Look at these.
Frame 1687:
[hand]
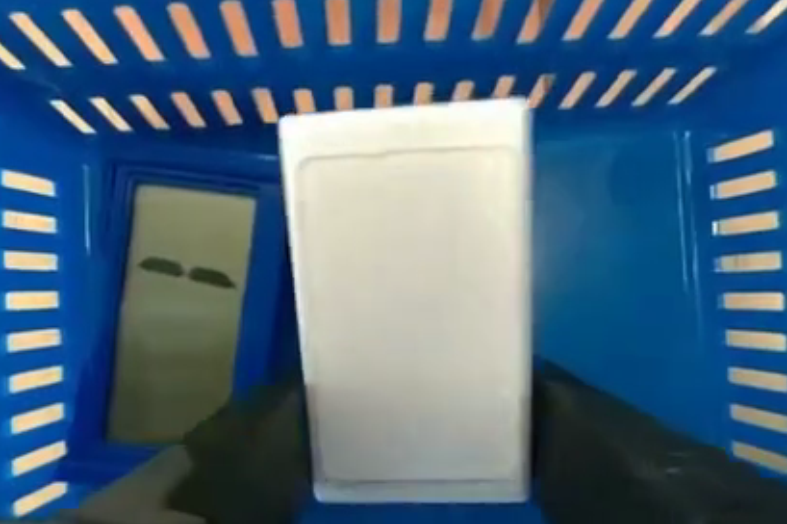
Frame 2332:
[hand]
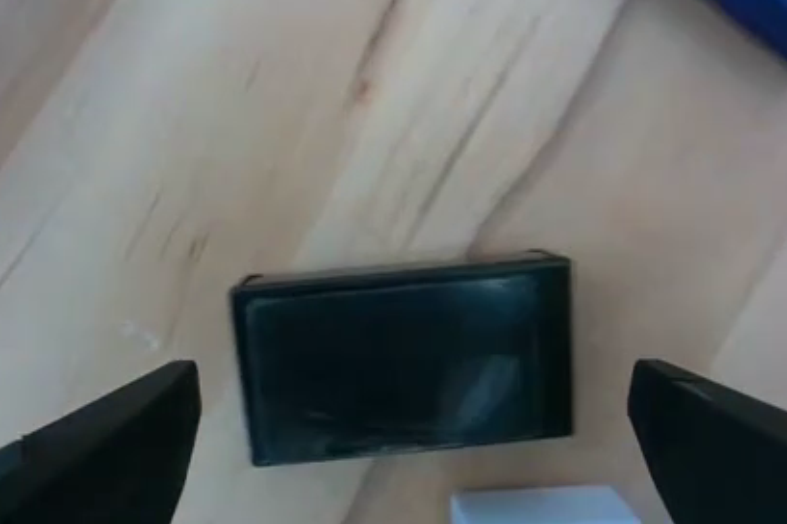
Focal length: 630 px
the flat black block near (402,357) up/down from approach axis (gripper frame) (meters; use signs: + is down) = -0.004
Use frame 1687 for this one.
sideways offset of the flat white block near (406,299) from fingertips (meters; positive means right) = -0.003
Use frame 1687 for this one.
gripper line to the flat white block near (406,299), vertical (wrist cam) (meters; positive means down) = -0.019
